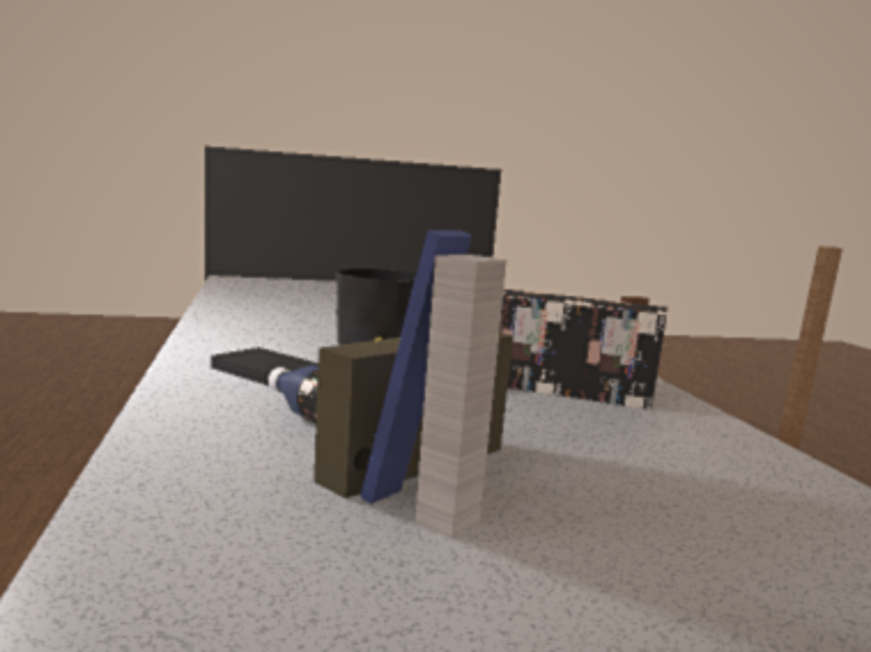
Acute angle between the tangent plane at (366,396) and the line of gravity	0 deg
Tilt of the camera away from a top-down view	80 deg
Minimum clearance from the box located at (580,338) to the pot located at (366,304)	6.5 inches
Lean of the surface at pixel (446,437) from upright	0 deg
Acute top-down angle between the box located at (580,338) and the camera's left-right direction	18 deg
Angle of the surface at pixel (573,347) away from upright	0 deg
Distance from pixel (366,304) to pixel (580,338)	14.4 inches
